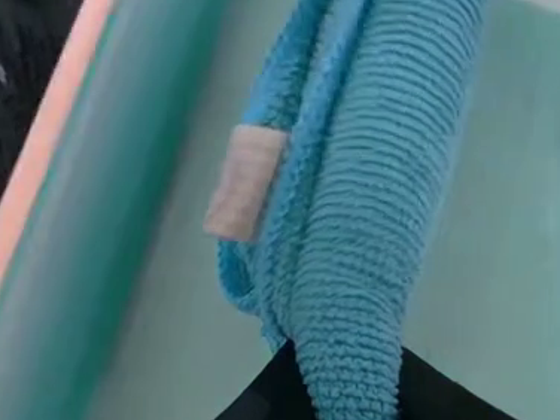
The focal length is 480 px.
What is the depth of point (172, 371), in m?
0.154
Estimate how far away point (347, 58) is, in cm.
9.5
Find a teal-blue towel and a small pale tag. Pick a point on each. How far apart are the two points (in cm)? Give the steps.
Teal-blue towel: pixel (353, 185), depth ≈ 8.8 cm
Small pale tag: pixel (239, 180), depth ≈ 10.7 cm
Gap in the image plane ≈ 2.3 cm
Depth gap = 10.7 - 8.8 = 1.9 cm
Straight-line distance = √(gap in the image plane² + depth gap²) = √(2.3² + 1.9²) = 3.0 cm
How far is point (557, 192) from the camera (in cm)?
18.0
